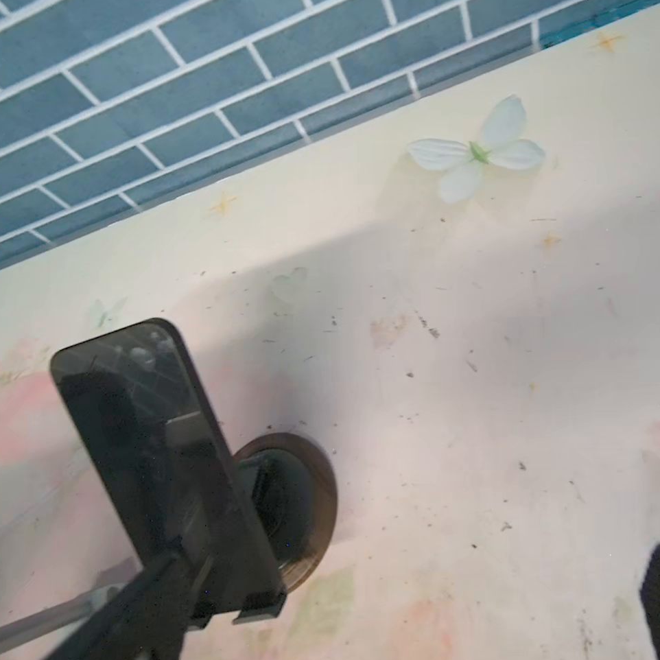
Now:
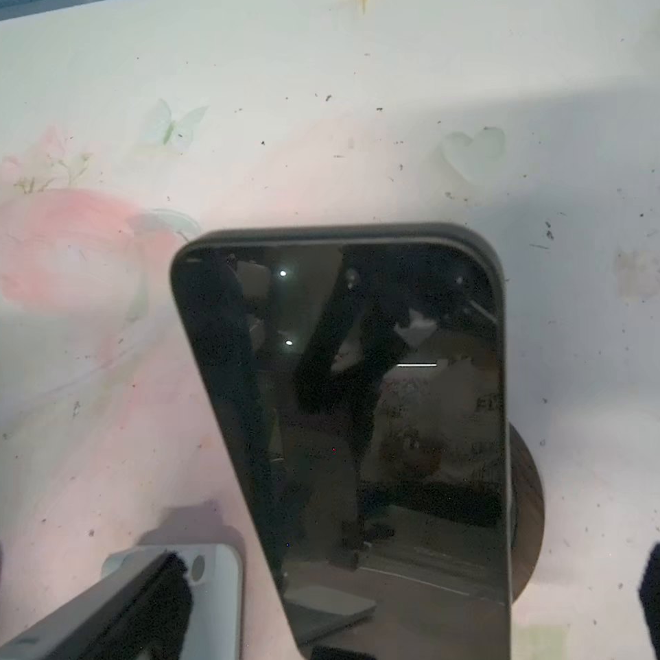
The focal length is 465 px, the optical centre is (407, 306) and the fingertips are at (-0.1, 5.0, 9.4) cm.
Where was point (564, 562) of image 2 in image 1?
[350, 524]
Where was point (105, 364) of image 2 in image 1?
[57, 485]
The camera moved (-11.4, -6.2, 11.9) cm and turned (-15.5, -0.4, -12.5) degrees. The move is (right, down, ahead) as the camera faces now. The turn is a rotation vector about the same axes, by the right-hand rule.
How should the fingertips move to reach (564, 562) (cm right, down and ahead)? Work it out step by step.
In image 1: (350, 524)
Lens distortion: small
Corrected for the turn = (350, 524) rotated by (15.5, 0.4, 12.5) degrees = (328, 370)
Parallax in x = 328 − 564 = -236 px
Pixels from centre = 328 − 407 = -79 px
Depth = (focal length × move right − pixels from centre × move ahead) ÷ parallax = (465 × (-11.4) − (-79) × 11.9) ÷ (-236) = (-5301 − (-940.1)) ÷ (-236) = -4360.9 ÷ (-236) = 18.5 cm
Right of the camera ≈ 6.2 cm
Down from the camera ≈ 9.5 cm
From the fingertips = (right, down, depth) − fingertips = (6.2, 9.5, 18.5) − (-0.1, 5.0, 9.4) = (6.3, 4.5, 9.1) cm
Is that point where the fingertips would close? no
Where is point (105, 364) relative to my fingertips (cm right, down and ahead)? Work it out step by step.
In image 1: (57, 485)
Lens distortion: small, but non-square pixels can throw off triangulation
Depth by eye ≈ 26.2 cm
Right of the camera ≈ -17.1 cm
Down from the camera ≈ 3.1 cm
From the fingertips = (right, down, depth) − fingertips = (-17.1, 3.1, 26.2) − (-0.1, 5.0, 9.4) = (-17.0, -1.9, 16.8) cm
Is that point where the fingertips would close? no
